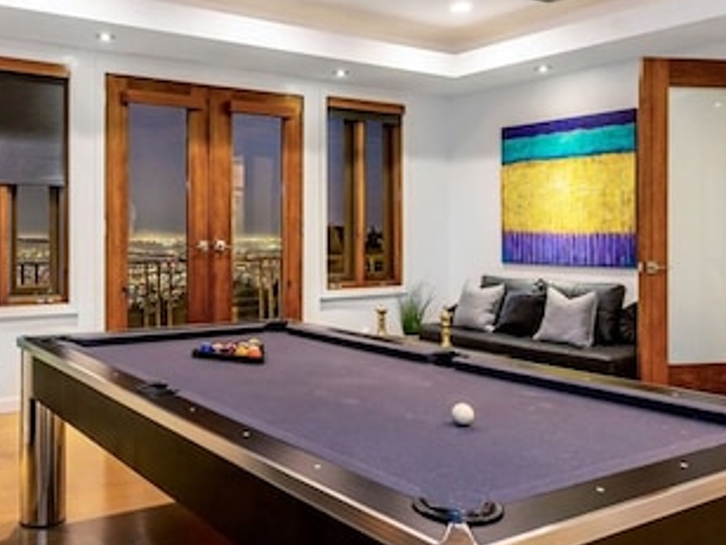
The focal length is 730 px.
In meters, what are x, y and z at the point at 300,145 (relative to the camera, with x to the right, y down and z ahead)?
(-0.54, -1.07, 6.01)

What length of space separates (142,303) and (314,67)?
227 centimetres

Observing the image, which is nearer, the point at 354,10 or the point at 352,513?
the point at 352,513

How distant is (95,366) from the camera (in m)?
2.30

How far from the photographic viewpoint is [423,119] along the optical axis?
697cm

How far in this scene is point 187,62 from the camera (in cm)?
526

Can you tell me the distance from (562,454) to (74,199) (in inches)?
158

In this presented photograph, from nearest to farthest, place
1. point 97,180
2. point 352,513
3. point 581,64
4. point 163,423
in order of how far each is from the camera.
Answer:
1. point 352,513
2. point 163,423
3. point 97,180
4. point 581,64

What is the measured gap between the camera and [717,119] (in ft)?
18.0

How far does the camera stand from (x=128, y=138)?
5.02 metres

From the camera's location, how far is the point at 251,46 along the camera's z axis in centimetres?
497

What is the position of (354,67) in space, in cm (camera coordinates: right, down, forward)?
(-9, -162, 571)

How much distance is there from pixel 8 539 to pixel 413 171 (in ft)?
16.4

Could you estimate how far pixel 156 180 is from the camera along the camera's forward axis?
5.24 metres

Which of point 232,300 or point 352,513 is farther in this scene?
point 232,300

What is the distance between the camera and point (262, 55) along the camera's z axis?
521cm

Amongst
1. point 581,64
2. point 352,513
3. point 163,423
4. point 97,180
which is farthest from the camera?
point 581,64

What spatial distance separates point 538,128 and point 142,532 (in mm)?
4797

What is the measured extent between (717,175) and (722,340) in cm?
113

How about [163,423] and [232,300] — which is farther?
[232,300]

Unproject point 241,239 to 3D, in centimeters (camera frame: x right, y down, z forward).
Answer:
(-99, -27, 578)

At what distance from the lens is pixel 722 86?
5.42 m

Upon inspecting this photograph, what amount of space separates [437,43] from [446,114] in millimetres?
812
